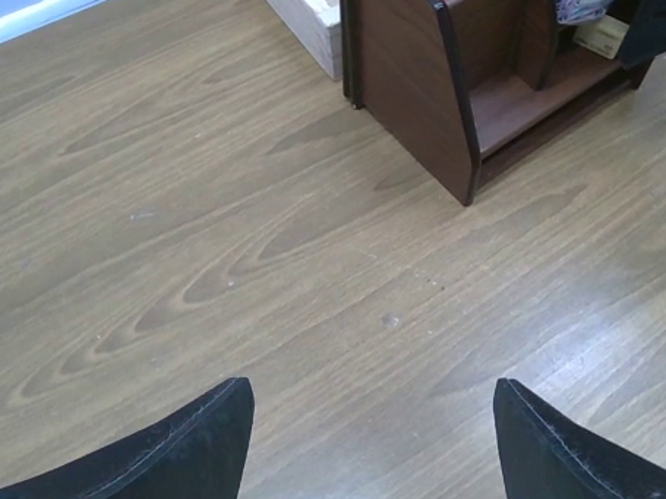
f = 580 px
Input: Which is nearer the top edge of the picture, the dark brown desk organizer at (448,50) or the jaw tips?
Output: The dark brown desk organizer at (448,50) is closer to the top edge than the jaw tips.
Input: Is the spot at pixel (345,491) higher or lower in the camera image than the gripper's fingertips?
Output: In the camera image, the spot at pixel (345,491) appears lower than the gripper's fingertips.
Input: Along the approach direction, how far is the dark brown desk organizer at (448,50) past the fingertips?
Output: Still 22.8cm.
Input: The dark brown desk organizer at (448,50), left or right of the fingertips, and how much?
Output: That's 3.5cm to the right.
